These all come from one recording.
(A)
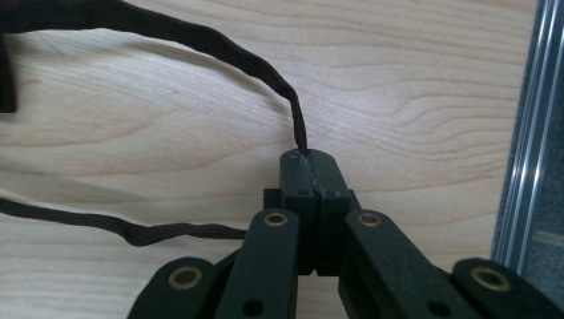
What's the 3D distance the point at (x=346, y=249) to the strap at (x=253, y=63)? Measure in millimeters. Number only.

81

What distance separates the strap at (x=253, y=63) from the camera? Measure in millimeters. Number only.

117

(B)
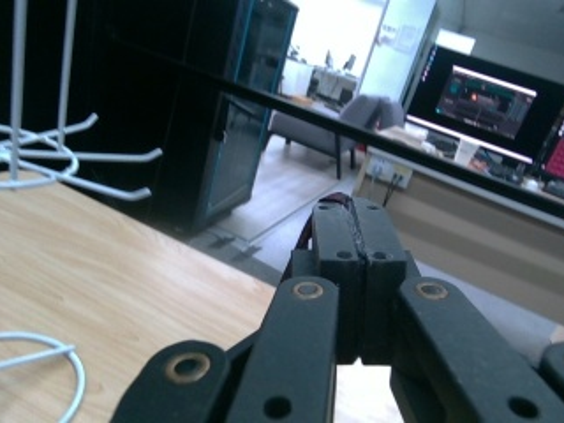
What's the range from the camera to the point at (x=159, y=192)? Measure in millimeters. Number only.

1656

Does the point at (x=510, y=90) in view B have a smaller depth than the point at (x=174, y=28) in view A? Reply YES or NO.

NO

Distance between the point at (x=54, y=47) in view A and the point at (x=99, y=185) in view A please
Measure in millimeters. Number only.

57

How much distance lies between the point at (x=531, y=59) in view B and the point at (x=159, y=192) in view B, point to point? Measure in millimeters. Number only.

4044

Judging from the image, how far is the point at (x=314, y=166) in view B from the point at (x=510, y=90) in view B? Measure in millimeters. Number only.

2124

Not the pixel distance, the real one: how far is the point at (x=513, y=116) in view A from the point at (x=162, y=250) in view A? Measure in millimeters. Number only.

160

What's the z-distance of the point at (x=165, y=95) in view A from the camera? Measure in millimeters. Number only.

116

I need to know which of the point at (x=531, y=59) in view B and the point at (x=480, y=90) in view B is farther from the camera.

point at (x=531, y=59) in view B

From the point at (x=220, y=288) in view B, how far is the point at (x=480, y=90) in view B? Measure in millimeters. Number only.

1485

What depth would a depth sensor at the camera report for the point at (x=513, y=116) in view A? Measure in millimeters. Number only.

126

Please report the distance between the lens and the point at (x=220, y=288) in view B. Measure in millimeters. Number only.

514

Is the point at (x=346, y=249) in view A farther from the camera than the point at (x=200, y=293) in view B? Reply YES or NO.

NO

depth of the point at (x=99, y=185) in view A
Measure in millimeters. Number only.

114

